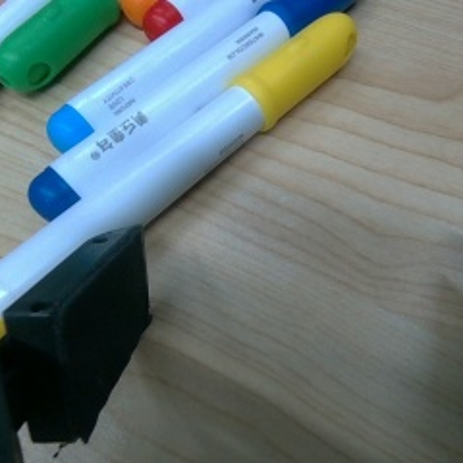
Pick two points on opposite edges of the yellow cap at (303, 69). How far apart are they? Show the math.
Actual span ≈ 1.5 cm
Edges: (285, 44), (316, 87)
Apparent span = √((316 - 285)² + (87 - 44)²) = 53 px
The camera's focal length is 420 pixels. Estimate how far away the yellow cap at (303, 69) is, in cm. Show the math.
Distance = focal length × actual span / apparent span = 420 × 1.5 / 53 = 11.9 cm
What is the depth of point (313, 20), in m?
0.137
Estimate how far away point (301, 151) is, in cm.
12.5
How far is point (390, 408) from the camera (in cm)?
9.2
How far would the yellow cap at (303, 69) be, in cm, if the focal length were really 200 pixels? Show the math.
Distance = focal length × actual span / apparent span = 200 × 1.5 / 53 = 5.7 cm
